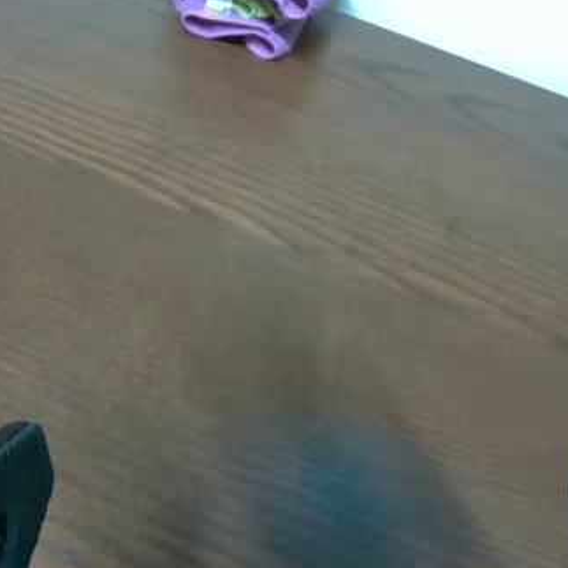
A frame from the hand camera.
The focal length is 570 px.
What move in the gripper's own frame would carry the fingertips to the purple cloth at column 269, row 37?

3 centimeters left, 3 centimeters up and 41 centimeters forward

